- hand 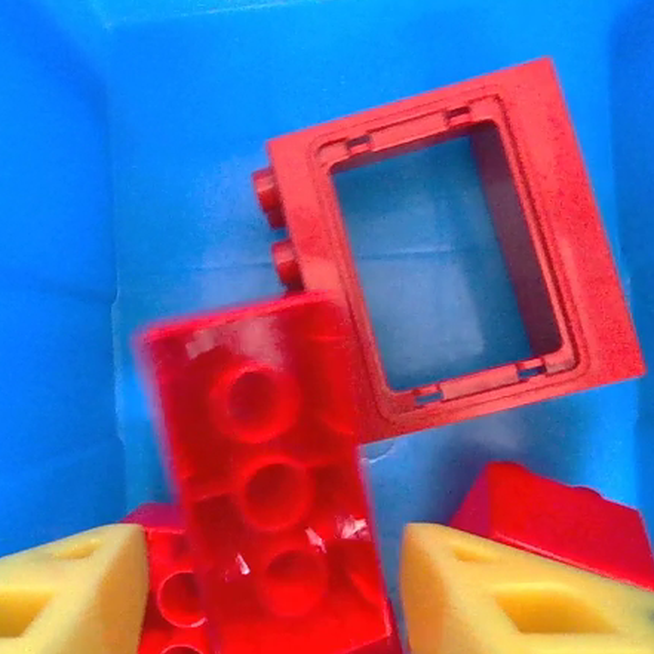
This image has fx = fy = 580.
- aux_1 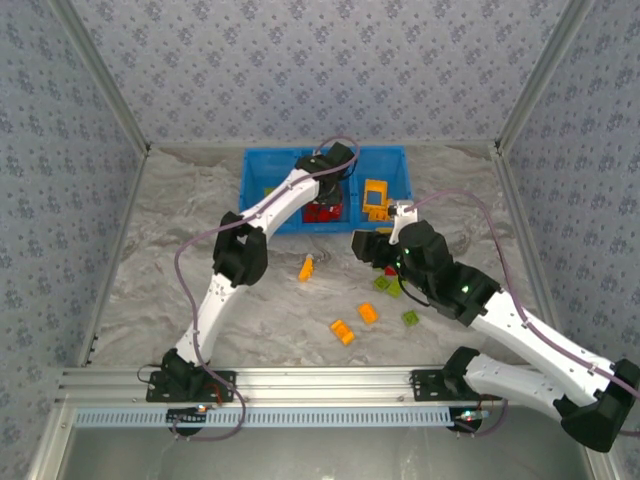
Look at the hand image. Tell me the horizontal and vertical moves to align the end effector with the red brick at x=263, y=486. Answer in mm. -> 1 millimetre left and 8 millimetres up.
